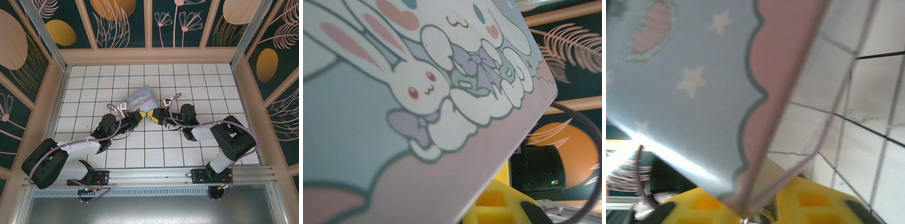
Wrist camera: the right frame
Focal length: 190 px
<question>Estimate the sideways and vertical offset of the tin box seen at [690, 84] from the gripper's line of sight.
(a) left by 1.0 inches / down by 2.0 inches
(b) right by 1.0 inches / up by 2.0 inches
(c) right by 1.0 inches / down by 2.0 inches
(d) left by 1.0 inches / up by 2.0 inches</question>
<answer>(d) left by 1.0 inches / up by 2.0 inches</answer>
